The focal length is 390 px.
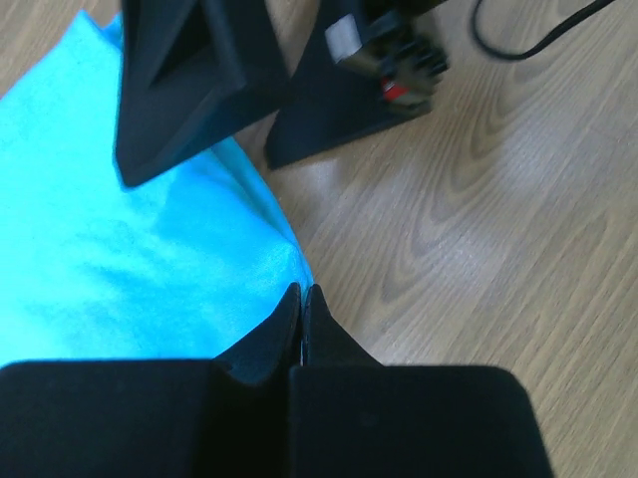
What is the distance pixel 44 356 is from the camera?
0.20 m

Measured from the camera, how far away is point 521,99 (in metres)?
0.21

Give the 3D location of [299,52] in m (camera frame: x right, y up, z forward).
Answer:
(-0.012, 0.103, 0.208)

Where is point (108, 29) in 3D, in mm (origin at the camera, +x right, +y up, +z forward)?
(-112, 112, 202)

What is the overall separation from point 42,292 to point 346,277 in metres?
0.16

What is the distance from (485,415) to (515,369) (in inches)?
8.21

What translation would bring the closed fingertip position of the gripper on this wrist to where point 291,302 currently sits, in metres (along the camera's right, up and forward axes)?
(-0.003, 0.001, -0.029)

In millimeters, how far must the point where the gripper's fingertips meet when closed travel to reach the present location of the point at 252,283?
58

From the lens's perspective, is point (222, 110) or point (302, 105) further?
point (302, 105)

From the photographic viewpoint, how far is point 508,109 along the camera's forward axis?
206mm

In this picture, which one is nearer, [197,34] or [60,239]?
[197,34]

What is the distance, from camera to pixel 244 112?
0.09 meters

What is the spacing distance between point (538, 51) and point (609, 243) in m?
0.11

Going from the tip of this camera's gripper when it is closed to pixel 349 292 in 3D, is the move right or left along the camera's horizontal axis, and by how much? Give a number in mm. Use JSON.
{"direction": "right", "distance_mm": 21}

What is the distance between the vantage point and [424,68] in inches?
5.19

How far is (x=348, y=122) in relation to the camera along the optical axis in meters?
0.18

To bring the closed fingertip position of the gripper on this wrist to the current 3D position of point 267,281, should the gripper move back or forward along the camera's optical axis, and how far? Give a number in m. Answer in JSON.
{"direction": "forward", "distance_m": 0.050}

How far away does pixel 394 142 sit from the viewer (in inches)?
8.19

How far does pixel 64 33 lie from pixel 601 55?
290mm

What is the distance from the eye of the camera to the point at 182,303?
201 millimetres

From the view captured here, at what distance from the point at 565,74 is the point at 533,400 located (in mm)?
176

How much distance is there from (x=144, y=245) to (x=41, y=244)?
5.5cm

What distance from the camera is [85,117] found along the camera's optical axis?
0.20 meters

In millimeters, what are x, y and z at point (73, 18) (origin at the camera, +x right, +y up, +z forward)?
(-136, 123, 211)
